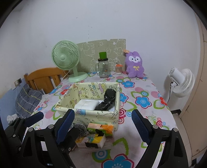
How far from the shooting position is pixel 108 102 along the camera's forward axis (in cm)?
27.9

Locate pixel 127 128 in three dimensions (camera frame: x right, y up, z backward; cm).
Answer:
(8.1, -13.4, -23.7)

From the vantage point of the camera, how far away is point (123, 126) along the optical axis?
244 mm

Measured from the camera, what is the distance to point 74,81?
0.58 meters

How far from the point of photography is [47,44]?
1.966 ft

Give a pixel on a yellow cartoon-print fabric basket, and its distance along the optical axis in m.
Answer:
(90, 114), 0.195 m

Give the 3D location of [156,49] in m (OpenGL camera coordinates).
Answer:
(0.475, 0.346, -0.518)

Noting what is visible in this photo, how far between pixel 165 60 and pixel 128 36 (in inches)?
16.25

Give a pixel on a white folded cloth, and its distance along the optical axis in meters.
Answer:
[86, 104], 0.312 meters

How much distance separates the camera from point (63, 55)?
17.09 inches

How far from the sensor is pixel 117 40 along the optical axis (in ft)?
1.80

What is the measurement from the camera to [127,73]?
2.034 ft

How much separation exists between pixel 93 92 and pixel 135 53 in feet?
1.53

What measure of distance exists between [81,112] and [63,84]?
1.536 feet

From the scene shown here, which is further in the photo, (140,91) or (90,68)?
(90,68)

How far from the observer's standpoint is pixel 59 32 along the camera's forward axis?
53.2cm

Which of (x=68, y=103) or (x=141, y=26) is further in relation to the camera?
(x=141, y=26)

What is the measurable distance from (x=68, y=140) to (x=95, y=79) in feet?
1.74
